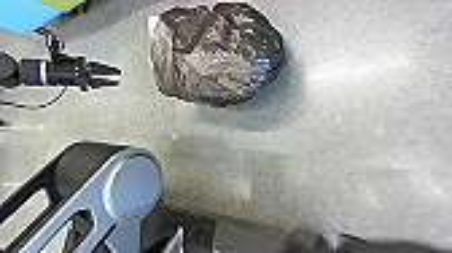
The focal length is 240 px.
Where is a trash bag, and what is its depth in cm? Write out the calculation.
Location: (216, 57)
Edges: (152, 55), (283, 55)
Apparent size = 283 - 152 = 131 px
True size ≈ 33.6 cm
Distance from the camera = focal length * true size / apparent size = 240 * 33.6 / 131 = 61.6 cm
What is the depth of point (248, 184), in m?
0.69
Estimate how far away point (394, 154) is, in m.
0.52
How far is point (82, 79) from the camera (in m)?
0.57
